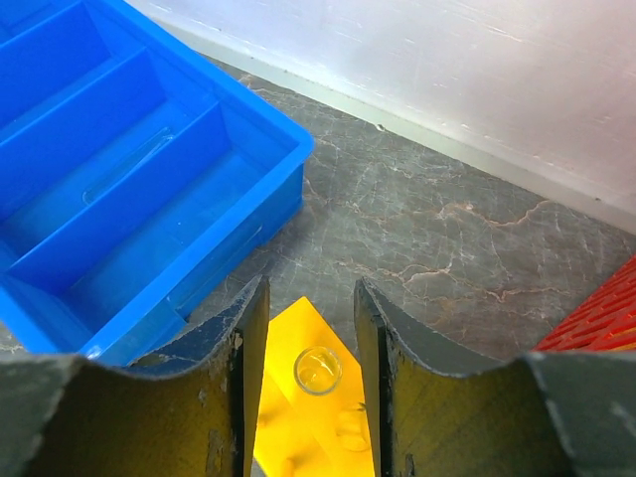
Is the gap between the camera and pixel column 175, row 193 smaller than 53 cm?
Yes
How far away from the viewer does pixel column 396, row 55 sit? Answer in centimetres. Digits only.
34.2
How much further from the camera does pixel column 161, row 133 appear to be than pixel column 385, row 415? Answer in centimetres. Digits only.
25.9
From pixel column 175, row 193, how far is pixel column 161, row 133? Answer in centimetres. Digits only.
6.5
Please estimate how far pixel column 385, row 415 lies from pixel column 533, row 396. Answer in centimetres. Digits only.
5.6
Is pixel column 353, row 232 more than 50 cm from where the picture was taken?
No
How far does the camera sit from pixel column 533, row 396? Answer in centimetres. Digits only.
3.5
